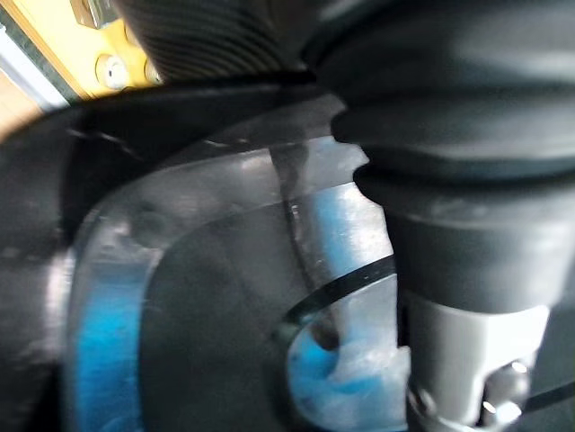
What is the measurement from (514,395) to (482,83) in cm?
10.2

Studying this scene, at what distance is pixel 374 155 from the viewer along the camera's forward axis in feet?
0.271

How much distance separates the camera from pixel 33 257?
118 mm

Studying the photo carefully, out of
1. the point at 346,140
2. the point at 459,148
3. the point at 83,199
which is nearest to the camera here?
the point at 459,148

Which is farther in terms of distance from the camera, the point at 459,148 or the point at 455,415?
the point at 455,415

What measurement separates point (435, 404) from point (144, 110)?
0.547 feet

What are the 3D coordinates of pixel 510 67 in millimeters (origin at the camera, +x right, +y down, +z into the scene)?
(53, -40, 67)

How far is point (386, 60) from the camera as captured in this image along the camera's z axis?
0.065 m

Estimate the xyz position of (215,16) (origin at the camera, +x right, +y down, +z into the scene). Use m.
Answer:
(-0.048, -0.123, 0.157)

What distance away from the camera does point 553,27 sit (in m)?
0.065

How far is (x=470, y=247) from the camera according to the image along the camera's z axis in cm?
7.0

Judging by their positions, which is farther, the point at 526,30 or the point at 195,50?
the point at 195,50

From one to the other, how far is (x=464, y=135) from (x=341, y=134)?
0.034 m

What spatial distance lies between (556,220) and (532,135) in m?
0.022

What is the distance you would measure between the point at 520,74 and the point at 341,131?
0.045m

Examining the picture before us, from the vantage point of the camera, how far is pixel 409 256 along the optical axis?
0.086m

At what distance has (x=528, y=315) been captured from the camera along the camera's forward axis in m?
0.079

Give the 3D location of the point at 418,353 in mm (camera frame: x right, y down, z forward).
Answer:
(47, 49, 105)

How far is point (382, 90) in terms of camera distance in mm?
69

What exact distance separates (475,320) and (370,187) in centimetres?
5.2

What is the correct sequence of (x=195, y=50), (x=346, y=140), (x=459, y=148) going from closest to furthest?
(x=459, y=148), (x=346, y=140), (x=195, y=50)

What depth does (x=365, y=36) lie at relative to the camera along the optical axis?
6.5 centimetres

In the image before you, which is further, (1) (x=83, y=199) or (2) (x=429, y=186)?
(1) (x=83, y=199)
